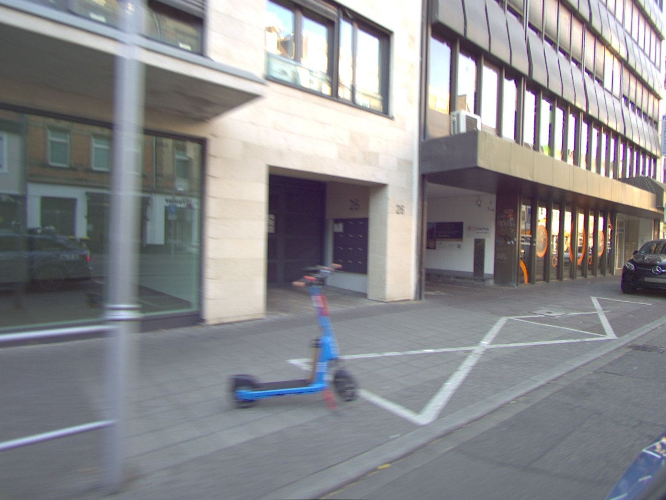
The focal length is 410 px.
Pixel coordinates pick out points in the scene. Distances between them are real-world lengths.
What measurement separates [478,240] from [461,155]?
6030 millimetres

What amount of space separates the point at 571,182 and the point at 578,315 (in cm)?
502

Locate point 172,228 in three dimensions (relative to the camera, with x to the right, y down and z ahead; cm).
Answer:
(-332, -44, 846)

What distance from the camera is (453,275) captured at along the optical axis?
49.0 feet

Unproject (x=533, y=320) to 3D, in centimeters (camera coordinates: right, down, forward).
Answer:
(386, 131, 808)

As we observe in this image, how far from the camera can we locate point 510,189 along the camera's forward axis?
13.4 metres

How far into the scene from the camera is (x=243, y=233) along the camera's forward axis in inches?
271

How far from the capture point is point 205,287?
6.54 metres

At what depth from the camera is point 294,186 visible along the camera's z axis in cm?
1094

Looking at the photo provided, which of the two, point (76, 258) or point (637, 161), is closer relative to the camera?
point (76, 258)

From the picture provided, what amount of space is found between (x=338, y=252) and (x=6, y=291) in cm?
769

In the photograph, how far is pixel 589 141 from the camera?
17110 mm

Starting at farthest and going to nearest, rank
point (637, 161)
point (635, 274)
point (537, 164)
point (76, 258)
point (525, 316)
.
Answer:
point (637, 161) > point (635, 274) > point (76, 258) > point (537, 164) > point (525, 316)

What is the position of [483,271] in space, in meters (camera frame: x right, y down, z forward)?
(5.15, 0.70, 14.35)

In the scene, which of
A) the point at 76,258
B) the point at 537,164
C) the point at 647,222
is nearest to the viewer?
the point at 537,164

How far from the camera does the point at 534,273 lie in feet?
47.2

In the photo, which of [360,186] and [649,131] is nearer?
[360,186]

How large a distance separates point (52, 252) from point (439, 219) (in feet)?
41.1

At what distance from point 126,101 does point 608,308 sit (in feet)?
34.8

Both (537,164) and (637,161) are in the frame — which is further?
(637,161)

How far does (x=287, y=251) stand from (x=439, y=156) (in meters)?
5.88

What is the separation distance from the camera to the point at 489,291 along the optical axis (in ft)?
39.2

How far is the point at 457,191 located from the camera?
1414 cm
